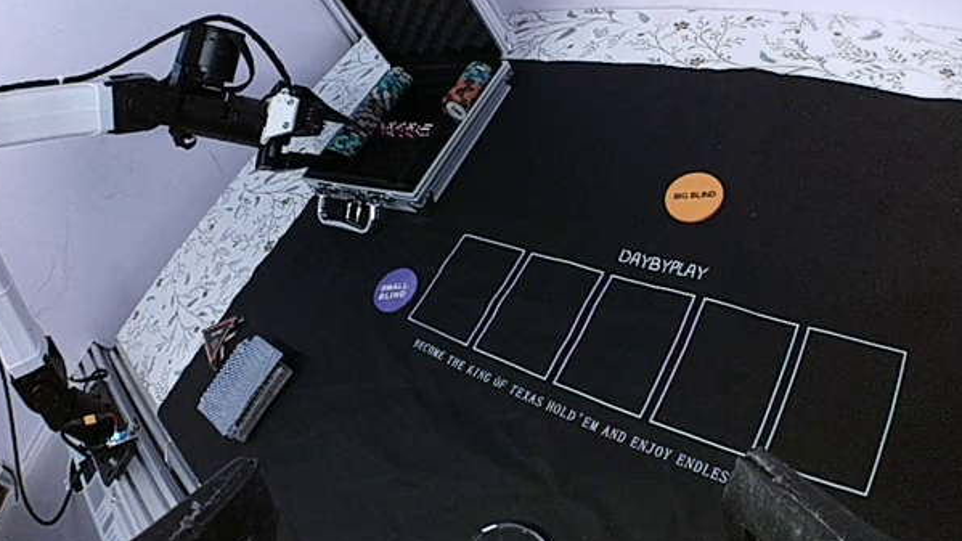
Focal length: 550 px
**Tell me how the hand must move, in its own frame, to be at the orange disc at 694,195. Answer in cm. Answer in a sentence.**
The TCP reaches the orange disc at 694,195 after a tool-frame translation of 16.1 cm right, 7.9 cm down and 32.1 cm forward.

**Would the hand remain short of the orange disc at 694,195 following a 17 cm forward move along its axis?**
Yes.

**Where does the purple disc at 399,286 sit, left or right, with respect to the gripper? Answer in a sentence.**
From the hand's current position, the purple disc at 399,286 is to the left.

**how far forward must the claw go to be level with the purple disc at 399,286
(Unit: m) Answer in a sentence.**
The axial distance from the jaws to the purple disc at 399,286 is 0.358 m.

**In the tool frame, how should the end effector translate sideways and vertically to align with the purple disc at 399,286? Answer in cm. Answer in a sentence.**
The alignment correction needed for the purple disc at 399,286 in the end effector's frame is 8.6 cm left and 18.6 cm down.

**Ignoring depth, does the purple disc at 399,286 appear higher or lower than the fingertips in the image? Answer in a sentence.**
In the image, the purple disc at 399,286 appears higher than the fingertips.

